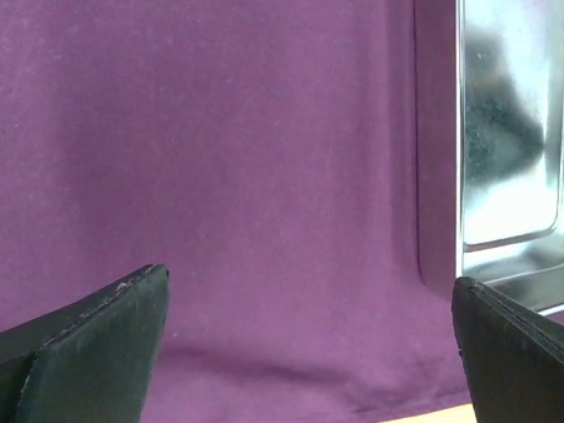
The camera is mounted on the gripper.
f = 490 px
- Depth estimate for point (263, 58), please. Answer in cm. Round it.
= 24
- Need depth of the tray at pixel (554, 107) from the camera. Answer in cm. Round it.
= 31
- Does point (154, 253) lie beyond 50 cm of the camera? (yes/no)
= no
